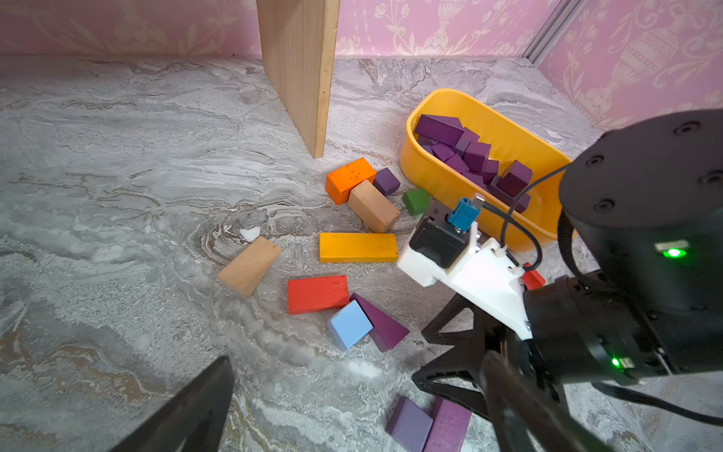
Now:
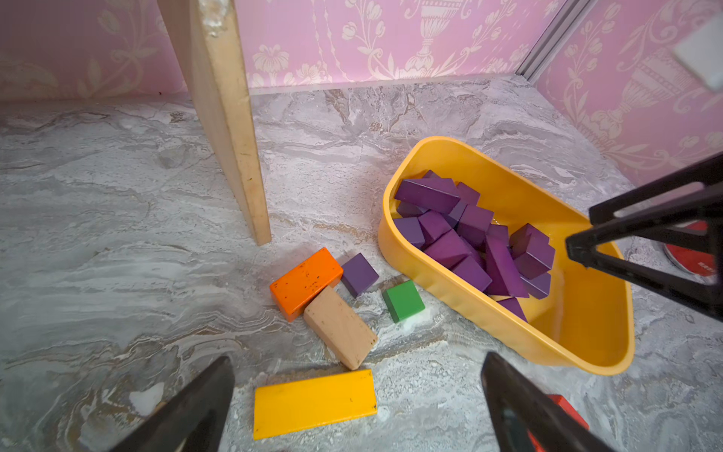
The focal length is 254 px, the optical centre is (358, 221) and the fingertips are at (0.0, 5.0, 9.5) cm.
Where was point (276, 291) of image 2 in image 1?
[331, 178]
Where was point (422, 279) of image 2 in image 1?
[433, 184]
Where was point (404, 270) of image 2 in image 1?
[419, 181]
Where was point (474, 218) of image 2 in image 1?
[475, 149]
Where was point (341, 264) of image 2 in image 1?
[374, 169]
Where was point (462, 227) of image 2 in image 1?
[465, 156]
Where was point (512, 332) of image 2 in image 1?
[497, 219]
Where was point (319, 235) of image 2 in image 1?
[357, 157]
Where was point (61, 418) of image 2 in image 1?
[202, 235]
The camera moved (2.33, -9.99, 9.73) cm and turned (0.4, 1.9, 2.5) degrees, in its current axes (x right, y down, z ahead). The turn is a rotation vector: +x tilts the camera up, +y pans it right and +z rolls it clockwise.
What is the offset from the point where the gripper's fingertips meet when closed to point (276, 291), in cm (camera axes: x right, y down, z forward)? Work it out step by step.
Same point in image 1: (331, 178)
Lens distortion: small, but non-square pixels can throw off triangulation
Estimated depth: about 21.0 cm
Right of the camera: about -6.8 cm
Down from the camera: about 5.4 cm
From the fingertips = (right, down, depth) - fingertips = (-6.8, 5.4, 21.0) - (0.0, 5.0, 9.5) = (-6.8, 0.4, 11.5) cm
Would the fingertips close on that exact spot? no
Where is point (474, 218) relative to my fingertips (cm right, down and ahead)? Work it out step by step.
Same point in image 1: (475, 149)
Lens distortion: small, but non-square pixels can throw off triangulation
Estimated depth: about 28.0 cm
Right of the camera = (x - centre x) * depth / focal length = (474 - 358) * 28.0 / 254 = 12.8 cm
Down from the camera = (y - centre y) * depth / focal length = (218 - 221) * 28.0 / 254 = -0.3 cm
From the fingertips = (right, down, depth) - fingertips = (12.8, -0.3, 28.0) - (0.0, 5.0, 9.5) = (12.8, -5.3, 18.5) cm
Would the fingertips close on that exact spot? no
